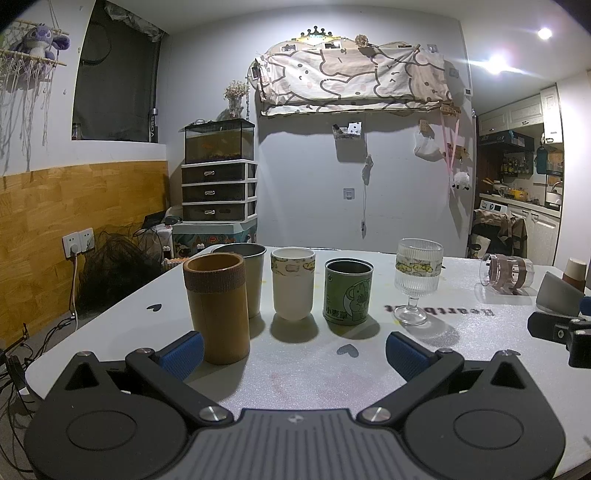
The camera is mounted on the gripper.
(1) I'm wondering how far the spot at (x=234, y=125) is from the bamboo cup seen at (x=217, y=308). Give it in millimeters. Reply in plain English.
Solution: I'd say 1078 mm.
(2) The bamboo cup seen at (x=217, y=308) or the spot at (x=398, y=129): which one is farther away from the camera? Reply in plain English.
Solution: the spot at (x=398, y=129)
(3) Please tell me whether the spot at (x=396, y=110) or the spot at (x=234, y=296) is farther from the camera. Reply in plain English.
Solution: Looks like the spot at (x=396, y=110).
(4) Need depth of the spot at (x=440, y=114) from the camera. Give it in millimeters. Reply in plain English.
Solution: It's about 1035 mm away.
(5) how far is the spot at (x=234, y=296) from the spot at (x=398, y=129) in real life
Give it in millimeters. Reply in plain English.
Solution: It comes to 1221 mm.
